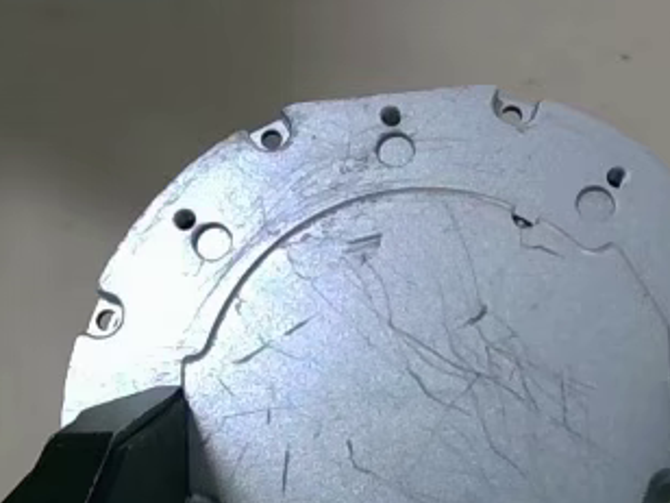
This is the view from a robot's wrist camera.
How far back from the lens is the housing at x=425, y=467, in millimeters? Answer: 91 mm
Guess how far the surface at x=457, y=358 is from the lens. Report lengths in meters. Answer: 0.095 m
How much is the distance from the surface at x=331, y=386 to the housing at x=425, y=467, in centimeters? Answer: 1.3 cm
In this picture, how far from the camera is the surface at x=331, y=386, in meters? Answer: 0.094 m
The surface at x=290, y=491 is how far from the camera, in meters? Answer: 0.091 m
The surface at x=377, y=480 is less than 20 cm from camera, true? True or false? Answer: true
